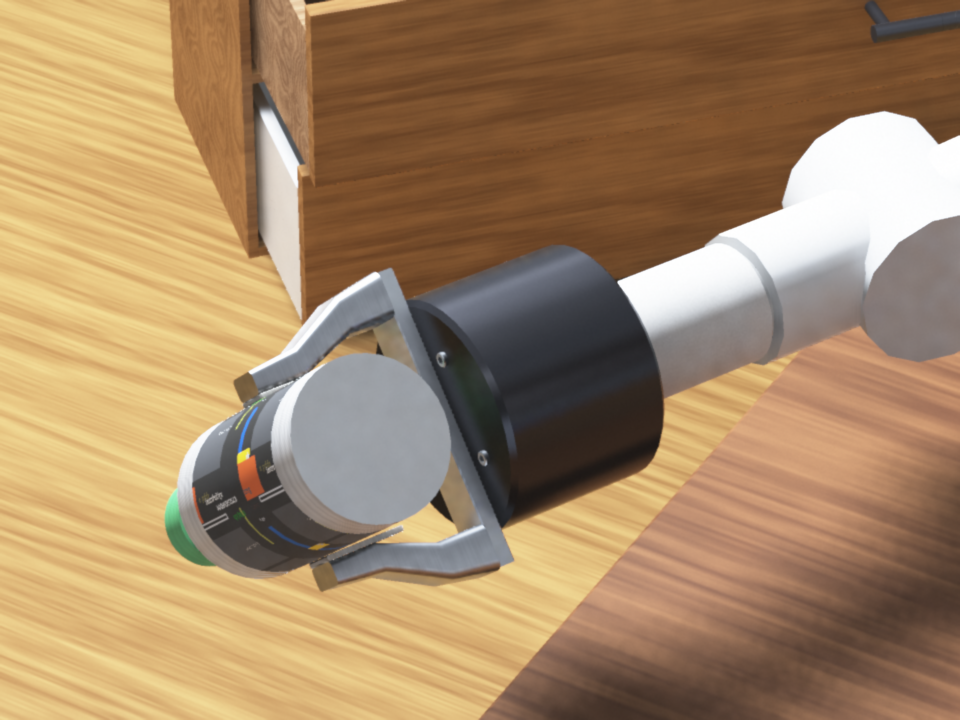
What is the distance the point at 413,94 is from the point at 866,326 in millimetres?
1071

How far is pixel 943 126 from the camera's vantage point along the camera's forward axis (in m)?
2.602

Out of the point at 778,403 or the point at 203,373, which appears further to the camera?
the point at 203,373

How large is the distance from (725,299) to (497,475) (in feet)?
0.350

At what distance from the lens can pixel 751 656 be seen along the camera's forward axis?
1.373 metres

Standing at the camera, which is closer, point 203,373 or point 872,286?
point 872,286

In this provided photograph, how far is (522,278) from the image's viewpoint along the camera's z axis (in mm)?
1307

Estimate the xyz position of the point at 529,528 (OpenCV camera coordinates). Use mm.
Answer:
(29, 100, 2406)

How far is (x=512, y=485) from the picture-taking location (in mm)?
1287

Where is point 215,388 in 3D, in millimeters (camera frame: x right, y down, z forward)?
(-163, 18, 2514)

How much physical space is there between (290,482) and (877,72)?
53.30 inches

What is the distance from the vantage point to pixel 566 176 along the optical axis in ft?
8.307

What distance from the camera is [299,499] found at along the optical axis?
1220 millimetres

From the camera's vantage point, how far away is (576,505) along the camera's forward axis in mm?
2423

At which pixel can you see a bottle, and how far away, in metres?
(311, 469), 1.213 metres

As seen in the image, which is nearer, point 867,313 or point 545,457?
point 545,457

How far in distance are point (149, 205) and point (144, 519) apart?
1.068ft

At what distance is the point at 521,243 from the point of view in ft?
8.372
